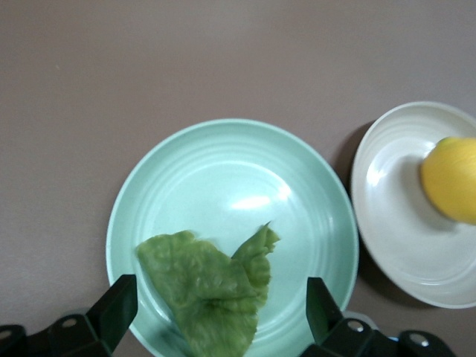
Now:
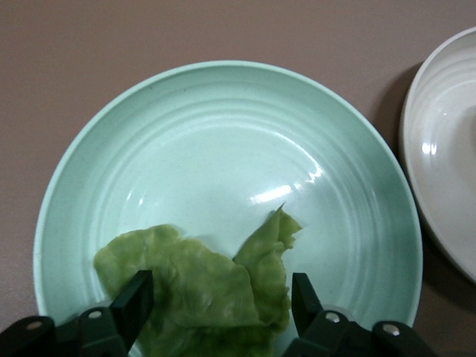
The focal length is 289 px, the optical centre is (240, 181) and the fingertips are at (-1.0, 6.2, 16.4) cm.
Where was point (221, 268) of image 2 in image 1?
[223, 261]
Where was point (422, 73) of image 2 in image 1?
[371, 131]
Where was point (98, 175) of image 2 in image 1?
[143, 193]
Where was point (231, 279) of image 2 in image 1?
[231, 268]
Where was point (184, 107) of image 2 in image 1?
[204, 147]
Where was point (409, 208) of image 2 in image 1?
[352, 227]
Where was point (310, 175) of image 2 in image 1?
[288, 199]
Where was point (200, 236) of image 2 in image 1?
[210, 238]
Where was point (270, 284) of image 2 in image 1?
[260, 274]
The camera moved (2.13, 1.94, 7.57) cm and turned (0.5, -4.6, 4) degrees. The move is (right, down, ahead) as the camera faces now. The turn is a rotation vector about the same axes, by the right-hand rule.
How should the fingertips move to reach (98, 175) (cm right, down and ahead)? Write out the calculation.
Same point in image 1: (143, 193)
Lens distortion: small
Without the rotation = (143, 193) rotated by (-0.5, 4.6, -4) degrees = (169, 201)
Disparity in x = 169 - 98 = 71 px
Pixels from centre = 169 - 240 = -71 px
Depth = (focal length * move right - pixels from centre * move ahead) / disparity = (289 * 2.13 - (-71) * 7.57) / 71 = (615.57 - (-537.47)) / 71 = 1153.04 / 71 = 16.2 cm
Right of the camera = (x - centre x) * depth / focal length = (98 - 240) * 16.2 / 289 = -8.0 cm
Down from the camera = (y - centre y) * depth / focal length = (175 - 181) * 16.2 / 289 = -0.3 cm
Offset = (right, down, depth) - fingertips = (-8.0, -0.3, 16.2) - (-1.0, 6.2, 16.4) = (-7.0, -6.5, -0.2) cm
Between the fingers? no
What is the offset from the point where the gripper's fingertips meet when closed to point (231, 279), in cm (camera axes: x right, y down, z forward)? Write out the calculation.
Same point in image 1: (231, 268)
Lens distortion: small
Without the rotation = (231, 268) rotated by (-0.5, 4.6, -4) degrees = (260, 271)
Disparity in x = 260 - 231 = 29 px
Pixels from centre = 260 - 240 = 20 px
Depth = (focal length * move right - pixels from centre * move ahead) / disparity = (289 * 2.13 - 20 * 7.57) / 29 = (615.57 - 151.4) / 29 = 464.17 / 29 = 16.0 cm
Right of the camera = (x - centre x) * depth / focal length = (231 - 240) * 16.0 / 289 = -0.5 cm
Down from the camera = (y - centre y) * depth / focal length = (279 - 181) * 16.0 / 289 = 5.4 cm
Offset = (right, down, depth) - fingertips = (-0.5, 5.4, 16.0) - (-1.0, 6.2, 16.4) = (0.5, -0.8, -0.4) cm
Between the fingers? yes
